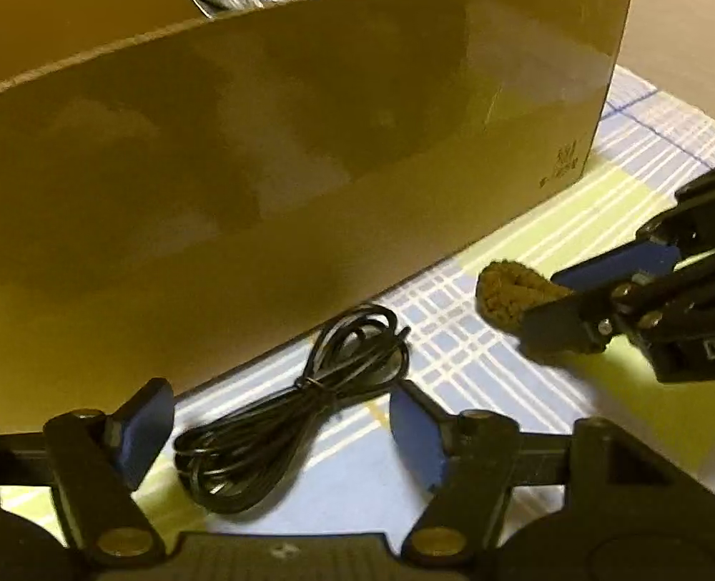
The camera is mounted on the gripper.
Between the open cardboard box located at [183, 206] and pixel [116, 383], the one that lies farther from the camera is pixel [116, 383].
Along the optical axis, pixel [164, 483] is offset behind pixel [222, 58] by 5.7 centimeters.
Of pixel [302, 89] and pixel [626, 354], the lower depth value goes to pixel [302, 89].
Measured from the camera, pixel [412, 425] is 12.4 centimeters away.
